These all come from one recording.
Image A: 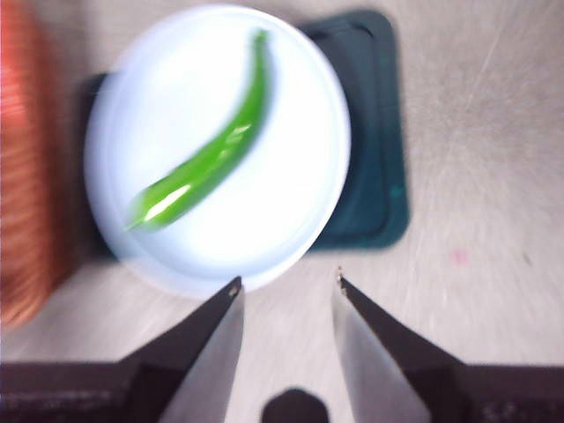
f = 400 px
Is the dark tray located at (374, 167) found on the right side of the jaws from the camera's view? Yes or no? yes
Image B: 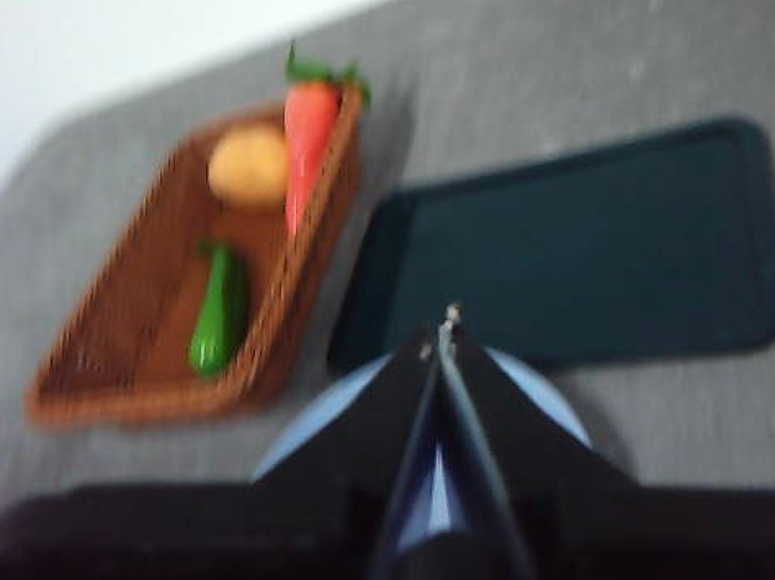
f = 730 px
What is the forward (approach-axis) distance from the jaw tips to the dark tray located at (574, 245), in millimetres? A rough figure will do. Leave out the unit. 280
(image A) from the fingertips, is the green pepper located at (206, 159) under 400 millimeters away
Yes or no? yes
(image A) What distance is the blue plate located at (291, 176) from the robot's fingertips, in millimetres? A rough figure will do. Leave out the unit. 157
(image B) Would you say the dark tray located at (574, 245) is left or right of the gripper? right
